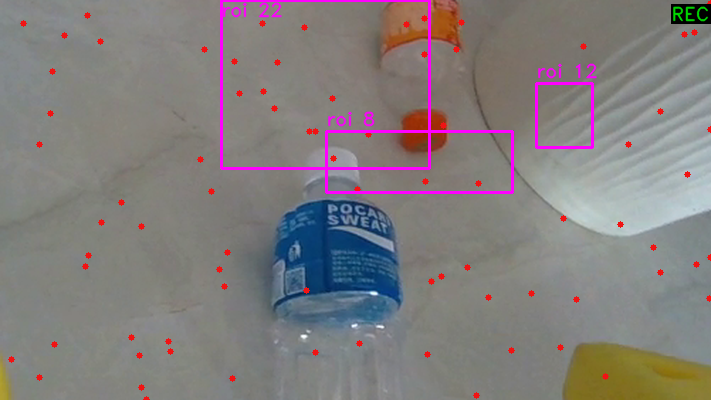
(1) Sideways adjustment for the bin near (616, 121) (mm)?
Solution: right by 224mm
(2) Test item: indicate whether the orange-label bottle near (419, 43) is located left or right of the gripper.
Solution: right
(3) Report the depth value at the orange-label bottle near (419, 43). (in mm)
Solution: 394mm
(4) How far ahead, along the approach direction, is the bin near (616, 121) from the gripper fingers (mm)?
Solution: 277mm
